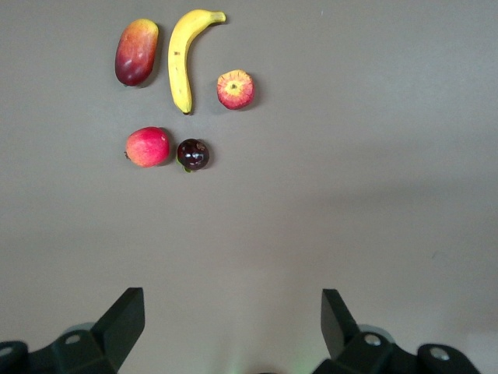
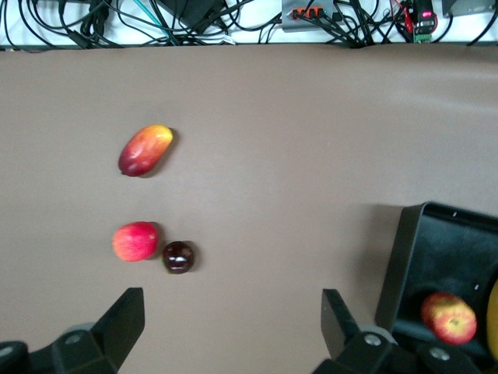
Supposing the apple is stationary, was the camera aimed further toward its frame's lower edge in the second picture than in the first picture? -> no
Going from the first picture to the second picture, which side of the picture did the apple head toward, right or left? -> right
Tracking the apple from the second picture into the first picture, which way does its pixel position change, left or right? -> left
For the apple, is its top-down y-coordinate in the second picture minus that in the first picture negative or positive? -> positive
